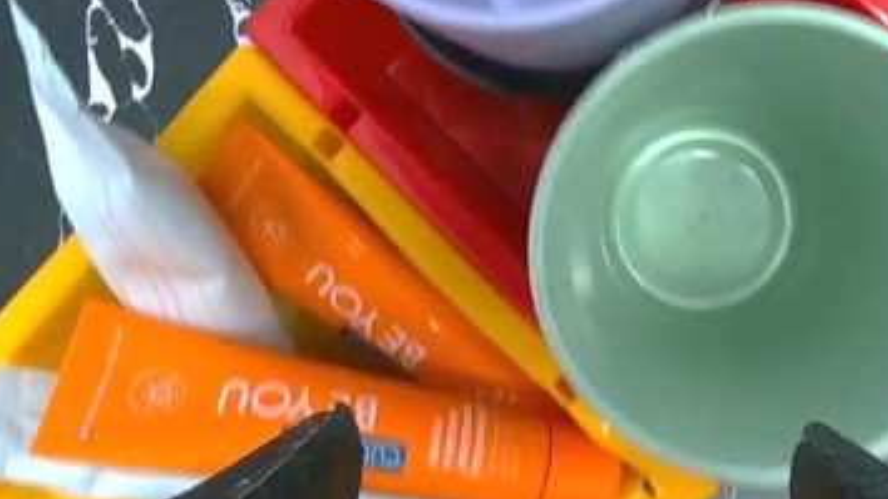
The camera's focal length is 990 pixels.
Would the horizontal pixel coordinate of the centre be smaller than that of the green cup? Yes
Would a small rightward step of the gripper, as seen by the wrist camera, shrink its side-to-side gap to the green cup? Yes
